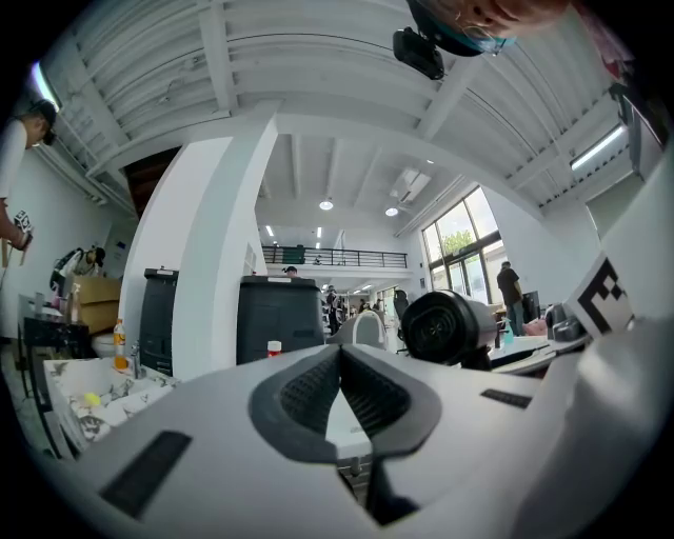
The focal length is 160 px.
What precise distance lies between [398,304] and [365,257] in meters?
4.278

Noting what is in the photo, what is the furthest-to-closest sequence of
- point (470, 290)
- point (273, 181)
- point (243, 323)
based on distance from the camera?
point (273, 181), point (470, 290), point (243, 323)

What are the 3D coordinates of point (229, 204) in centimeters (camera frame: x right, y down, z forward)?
(-51.6, -30.2, 63.4)

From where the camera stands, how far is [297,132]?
3.652 ft

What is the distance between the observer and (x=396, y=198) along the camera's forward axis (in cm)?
588.0

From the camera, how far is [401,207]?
6054 mm

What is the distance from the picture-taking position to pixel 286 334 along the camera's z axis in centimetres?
81.9

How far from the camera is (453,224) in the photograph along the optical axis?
496.9 cm

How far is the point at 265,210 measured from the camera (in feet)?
18.803

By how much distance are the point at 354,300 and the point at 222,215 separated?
666.5 centimetres

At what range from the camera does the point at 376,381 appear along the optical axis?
0.070 metres

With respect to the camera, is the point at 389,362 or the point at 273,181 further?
the point at 273,181

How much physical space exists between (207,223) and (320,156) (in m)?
5.116

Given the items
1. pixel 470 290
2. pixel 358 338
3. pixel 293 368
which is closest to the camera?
pixel 293 368

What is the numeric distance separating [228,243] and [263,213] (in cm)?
599.3

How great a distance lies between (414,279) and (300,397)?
7.330 metres

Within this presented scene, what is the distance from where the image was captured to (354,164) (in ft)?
15.242

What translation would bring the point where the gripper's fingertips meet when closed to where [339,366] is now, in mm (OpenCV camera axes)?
(-7, 14, -11)

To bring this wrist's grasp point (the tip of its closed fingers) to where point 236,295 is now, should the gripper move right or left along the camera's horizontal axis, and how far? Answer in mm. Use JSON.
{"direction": "left", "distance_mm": 530}

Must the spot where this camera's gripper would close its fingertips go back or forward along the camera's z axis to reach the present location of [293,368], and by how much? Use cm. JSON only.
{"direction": "back", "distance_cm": 3.8}

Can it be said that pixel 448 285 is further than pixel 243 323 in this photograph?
Yes

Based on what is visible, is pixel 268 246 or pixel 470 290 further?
pixel 268 246

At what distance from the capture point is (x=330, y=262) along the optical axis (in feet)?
21.149

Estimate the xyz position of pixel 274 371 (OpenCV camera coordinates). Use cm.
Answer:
(-3.2, 5.1, 6.8)

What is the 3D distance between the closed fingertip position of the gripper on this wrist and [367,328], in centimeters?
96.7

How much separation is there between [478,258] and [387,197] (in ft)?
13.210

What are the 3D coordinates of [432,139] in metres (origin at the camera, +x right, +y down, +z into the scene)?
(0.963, -1.327, 1.218)
